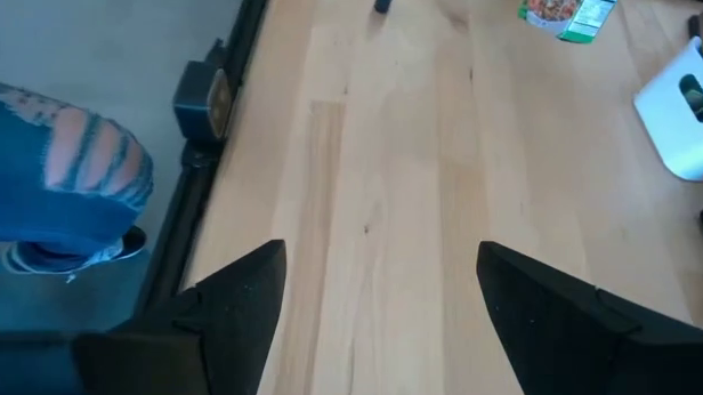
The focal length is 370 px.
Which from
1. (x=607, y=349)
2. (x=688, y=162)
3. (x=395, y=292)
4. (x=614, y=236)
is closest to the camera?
(x=607, y=349)

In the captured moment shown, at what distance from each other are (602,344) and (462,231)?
26.8 centimetres

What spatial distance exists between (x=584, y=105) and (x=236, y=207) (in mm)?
407

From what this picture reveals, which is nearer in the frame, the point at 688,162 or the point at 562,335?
the point at 562,335

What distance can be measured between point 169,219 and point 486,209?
0.268 m

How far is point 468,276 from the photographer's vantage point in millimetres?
306

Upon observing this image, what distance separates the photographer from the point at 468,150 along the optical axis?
0.366 meters

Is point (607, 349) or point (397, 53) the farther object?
point (397, 53)

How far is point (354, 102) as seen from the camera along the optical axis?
0.365 metres

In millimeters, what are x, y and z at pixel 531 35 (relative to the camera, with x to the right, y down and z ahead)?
(231, -208, 472)

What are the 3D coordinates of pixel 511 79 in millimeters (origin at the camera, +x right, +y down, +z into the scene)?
(185, -137, 426)

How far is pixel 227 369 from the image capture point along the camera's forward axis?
0.068m

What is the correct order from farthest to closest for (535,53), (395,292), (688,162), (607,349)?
1. (535,53)
2. (688,162)
3. (395,292)
4. (607,349)

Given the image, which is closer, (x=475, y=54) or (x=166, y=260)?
(x=166, y=260)

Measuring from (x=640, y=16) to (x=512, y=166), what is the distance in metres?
0.402

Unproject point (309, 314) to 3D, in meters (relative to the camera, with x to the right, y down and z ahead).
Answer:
(-0.030, 0.085, 0.269)

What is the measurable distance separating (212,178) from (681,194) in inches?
18.89

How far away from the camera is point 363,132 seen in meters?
0.350

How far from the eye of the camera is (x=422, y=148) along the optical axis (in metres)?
0.355

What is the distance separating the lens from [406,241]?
309mm

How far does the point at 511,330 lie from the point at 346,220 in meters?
0.223

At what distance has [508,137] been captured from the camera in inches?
15.12

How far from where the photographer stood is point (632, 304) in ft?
0.228
